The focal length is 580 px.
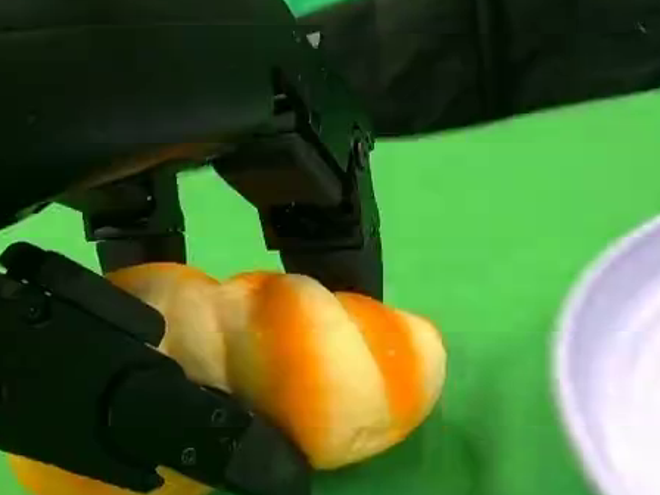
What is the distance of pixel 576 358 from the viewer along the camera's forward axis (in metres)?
0.143

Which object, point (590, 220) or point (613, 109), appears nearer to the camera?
point (590, 220)

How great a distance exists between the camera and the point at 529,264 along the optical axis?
0.233 meters

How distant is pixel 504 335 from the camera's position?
0.635ft

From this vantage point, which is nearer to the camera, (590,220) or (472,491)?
(472,491)

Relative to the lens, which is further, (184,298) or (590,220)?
(590,220)

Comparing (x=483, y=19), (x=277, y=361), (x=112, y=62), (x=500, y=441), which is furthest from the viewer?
(x=483, y=19)

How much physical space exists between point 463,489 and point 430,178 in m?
0.236

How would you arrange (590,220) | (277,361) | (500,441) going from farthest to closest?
(590,220)
(500,441)
(277,361)

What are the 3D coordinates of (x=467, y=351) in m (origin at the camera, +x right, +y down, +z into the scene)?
(0.044, 0.034, 0.191)

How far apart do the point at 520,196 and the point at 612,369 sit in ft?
0.512

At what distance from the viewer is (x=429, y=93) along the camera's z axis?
708 mm

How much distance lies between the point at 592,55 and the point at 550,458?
612 millimetres

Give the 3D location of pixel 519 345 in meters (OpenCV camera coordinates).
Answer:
(0.060, 0.031, 0.187)

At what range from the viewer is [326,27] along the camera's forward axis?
0.715 metres

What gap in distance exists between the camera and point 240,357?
0.121 meters

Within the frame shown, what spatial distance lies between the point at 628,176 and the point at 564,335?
0.170m

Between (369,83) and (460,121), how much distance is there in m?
0.118

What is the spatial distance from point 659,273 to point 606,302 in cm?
2.6

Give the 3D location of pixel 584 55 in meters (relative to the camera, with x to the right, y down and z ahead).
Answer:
(0.270, -0.205, 0.653)

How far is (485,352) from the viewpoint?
0.188 m

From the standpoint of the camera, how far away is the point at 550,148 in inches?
13.60

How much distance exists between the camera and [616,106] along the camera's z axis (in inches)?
15.03
